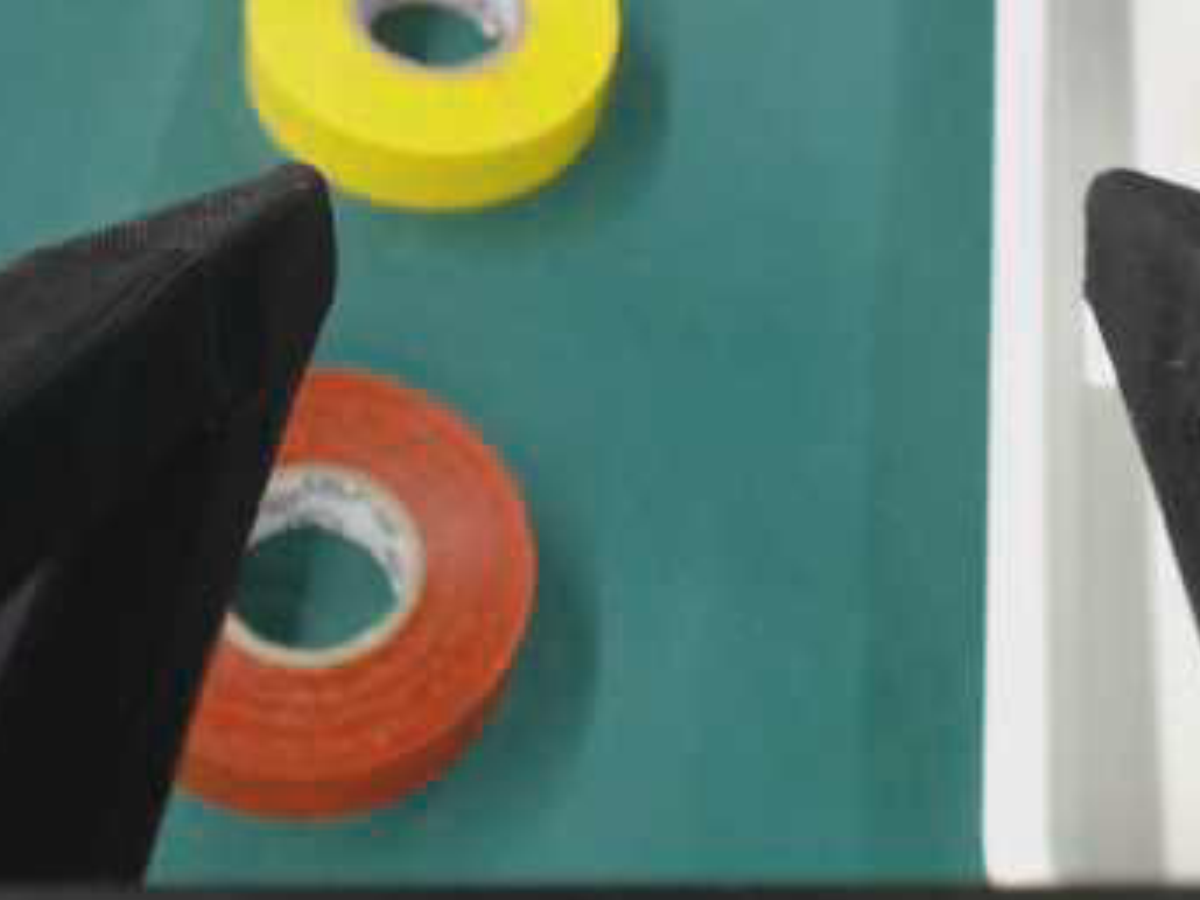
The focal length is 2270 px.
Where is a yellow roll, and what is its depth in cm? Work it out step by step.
Pixel: (407, 134)
Edge pixels: (246, 40), (617, 40)
Size in the image = 617 − 246 = 371 px
Actual size ≈ 7.3 cm
Depth = focal length × actual size / size in the image = 2270 × 7.3 / 371 = 44.7 cm
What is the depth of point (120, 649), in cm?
12.4
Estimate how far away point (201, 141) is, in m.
0.446
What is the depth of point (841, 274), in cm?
45.5
